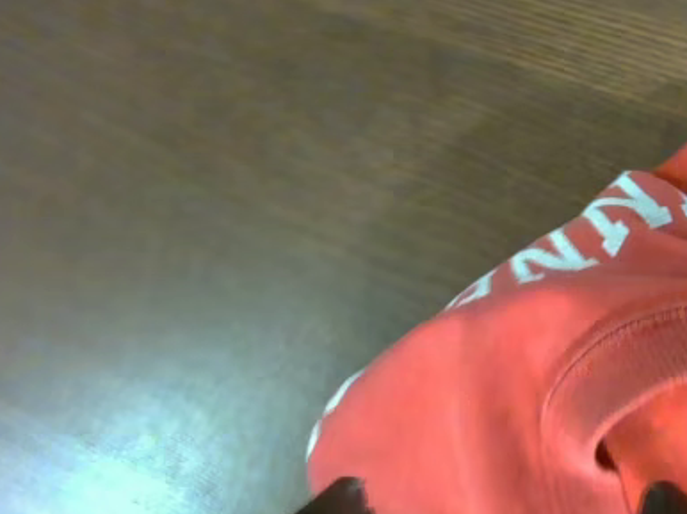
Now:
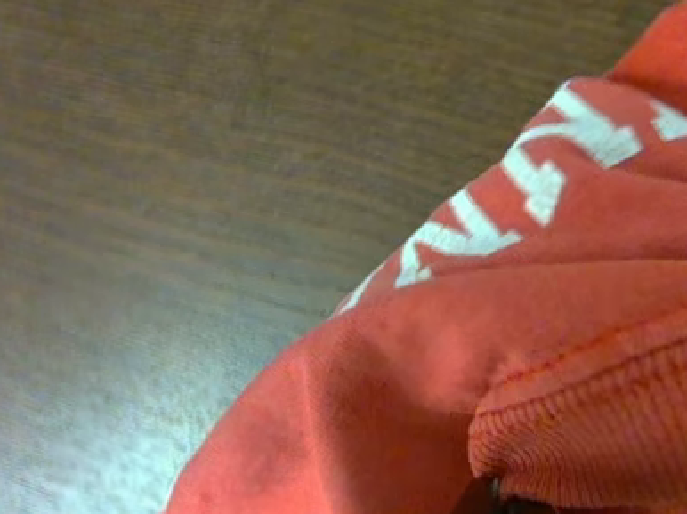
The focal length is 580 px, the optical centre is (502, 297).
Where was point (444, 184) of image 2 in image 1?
[532, 222]
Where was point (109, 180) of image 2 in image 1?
[292, 189]
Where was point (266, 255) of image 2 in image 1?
[398, 255]
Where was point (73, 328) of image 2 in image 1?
[239, 289]
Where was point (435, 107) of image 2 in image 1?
[534, 173]
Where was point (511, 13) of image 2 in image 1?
[594, 122]
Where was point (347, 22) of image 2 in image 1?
[484, 111]
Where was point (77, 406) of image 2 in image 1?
[228, 347]
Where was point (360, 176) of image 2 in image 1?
[475, 211]
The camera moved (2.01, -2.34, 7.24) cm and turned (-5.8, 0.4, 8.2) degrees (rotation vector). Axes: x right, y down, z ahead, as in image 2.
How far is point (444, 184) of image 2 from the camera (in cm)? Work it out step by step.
In image 1: (532, 222)
Lens distortion: small
With the camera's turn undone = (532, 222) rotated by (5.8, -0.4, -8.2) degrees = (513, 158)
Disparity in x = 513 - 444 = 69 px
Pixels from centre = 513 - 502 = 11 px
Depth = (focal length * move right - pixels from centre * move ahead) / disparity = (580 * 2.01 - 11 * 7.24) / 69 = (1165.8 - 79.64) / 69 = 1086.16 / 69 = 15.7 cm
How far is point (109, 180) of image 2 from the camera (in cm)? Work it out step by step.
In image 1: (292, 189)
Lens distortion: small
With the camera's turn undone = (292, 189) rotated by (5.8, -0.4, -8.2) degrees = (265, 159)
Disparity in x = 265 - 109 = 156 px
Pixels from centre = 265 - 502 = -237 px
Depth = (focal length * move right - pixels from centre * move ahead) / disparity = (580 * 2.01 - (-237) * 7.24) / 156 = (1165.8 - (-1715.88)) / 156 = 2881.68 / 156 = 18.5 cm
